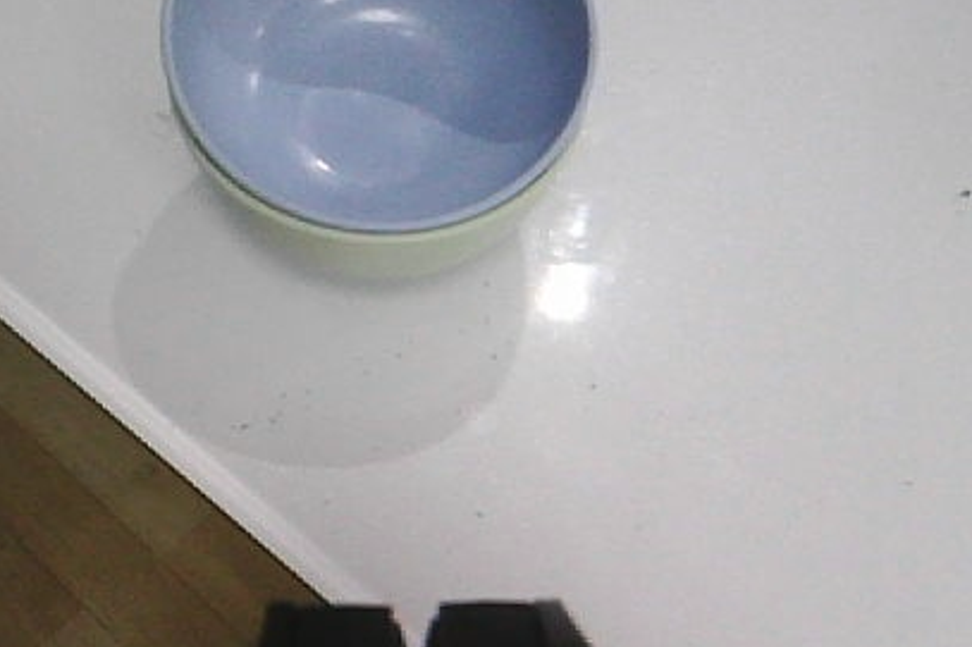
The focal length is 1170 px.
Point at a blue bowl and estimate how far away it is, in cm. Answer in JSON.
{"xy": [378, 20], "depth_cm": 42.7}
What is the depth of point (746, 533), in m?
0.371
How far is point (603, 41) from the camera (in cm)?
47.0
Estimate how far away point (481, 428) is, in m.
0.384
